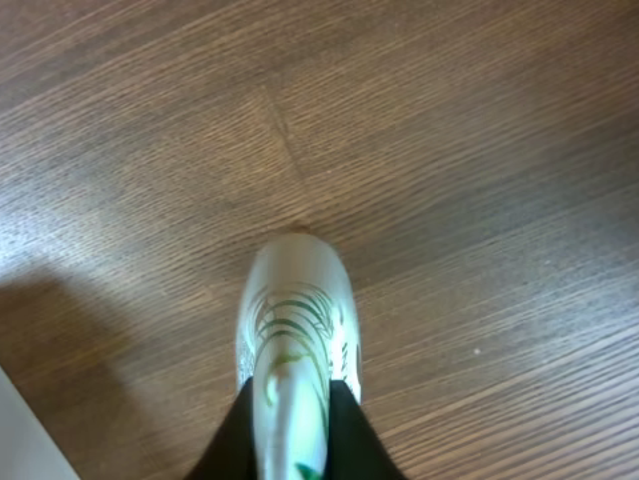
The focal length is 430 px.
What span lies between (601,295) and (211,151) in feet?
0.812

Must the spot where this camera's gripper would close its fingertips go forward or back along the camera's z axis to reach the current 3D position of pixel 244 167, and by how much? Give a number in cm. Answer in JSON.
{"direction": "forward", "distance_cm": 14.9}

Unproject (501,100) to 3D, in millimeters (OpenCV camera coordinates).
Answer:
(101, -78, 243)

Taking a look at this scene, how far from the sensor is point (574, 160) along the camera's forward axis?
0.250m

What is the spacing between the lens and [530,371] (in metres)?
0.273

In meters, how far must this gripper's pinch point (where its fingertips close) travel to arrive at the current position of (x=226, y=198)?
0.170

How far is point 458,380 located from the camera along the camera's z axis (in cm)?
27.2

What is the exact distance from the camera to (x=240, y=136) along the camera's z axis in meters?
0.241

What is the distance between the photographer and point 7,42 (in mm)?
227

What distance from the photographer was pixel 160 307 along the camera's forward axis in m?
0.256

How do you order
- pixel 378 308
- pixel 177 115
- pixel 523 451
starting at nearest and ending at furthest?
pixel 177 115
pixel 378 308
pixel 523 451

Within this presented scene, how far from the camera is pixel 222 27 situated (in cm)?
23.0

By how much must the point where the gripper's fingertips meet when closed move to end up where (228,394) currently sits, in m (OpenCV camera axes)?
(-0.054, 0.062, 0.173)

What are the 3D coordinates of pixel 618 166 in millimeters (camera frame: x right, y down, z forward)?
(172, -43, 252)

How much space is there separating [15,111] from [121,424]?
19.7 cm

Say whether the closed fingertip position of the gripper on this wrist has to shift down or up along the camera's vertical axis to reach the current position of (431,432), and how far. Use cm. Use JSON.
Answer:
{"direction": "down", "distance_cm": 8.9}

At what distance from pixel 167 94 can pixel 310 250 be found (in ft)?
0.386

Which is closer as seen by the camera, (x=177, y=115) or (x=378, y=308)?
(x=177, y=115)

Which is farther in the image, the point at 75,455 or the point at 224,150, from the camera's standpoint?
the point at 75,455

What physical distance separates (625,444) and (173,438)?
0.292 metres

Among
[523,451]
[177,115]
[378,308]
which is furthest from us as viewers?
[523,451]

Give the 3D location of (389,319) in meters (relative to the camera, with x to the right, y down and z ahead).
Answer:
(0.042, 0.048, 0.263)

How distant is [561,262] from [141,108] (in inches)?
10.18

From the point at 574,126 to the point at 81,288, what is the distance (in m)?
0.301

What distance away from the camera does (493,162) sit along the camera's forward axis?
0.249 meters

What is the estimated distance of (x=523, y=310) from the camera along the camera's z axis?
26.5 cm
